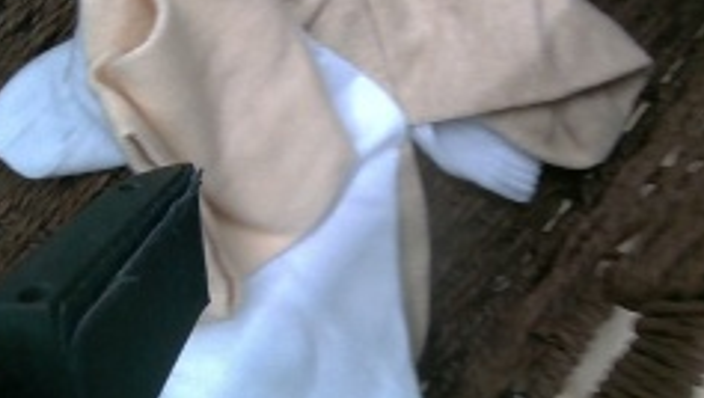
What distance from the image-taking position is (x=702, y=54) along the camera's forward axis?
233mm

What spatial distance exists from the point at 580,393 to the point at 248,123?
11.5cm

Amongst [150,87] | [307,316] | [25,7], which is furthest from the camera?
[25,7]

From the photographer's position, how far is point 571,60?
0.21 m

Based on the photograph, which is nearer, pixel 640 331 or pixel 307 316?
pixel 640 331

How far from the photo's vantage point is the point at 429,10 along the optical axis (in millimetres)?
220

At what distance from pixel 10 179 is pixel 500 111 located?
0.17 meters

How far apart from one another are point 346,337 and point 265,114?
0.241 ft

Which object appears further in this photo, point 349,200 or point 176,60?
point 349,200

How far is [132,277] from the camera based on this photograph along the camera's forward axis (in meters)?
0.07

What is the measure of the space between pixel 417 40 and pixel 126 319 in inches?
6.58

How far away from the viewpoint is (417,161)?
0.23m

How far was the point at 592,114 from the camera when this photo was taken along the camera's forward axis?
8.56 inches

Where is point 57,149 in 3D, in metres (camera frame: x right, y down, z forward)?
(-0.094, -0.016, 0.213)

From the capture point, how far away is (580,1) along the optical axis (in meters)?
0.21

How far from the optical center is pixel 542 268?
209 millimetres

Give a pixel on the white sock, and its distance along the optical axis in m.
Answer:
[289, 363], 0.203 m

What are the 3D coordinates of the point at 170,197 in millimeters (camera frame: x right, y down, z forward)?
(-24, 0, 89)
